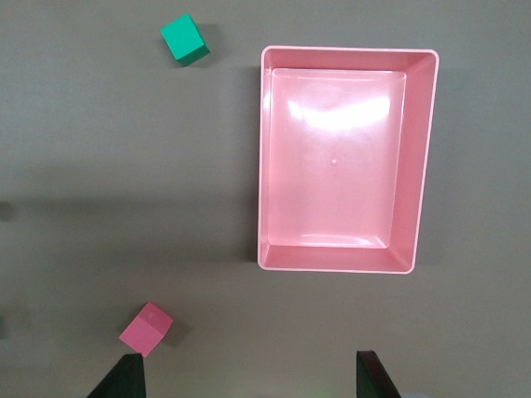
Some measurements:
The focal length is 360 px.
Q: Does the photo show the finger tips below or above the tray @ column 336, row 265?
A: Below
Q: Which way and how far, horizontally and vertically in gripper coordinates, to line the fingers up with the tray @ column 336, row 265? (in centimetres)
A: Right 11.3 centimetres and down 5.2 centimetres
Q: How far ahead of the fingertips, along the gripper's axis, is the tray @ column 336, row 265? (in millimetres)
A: About 411 millimetres
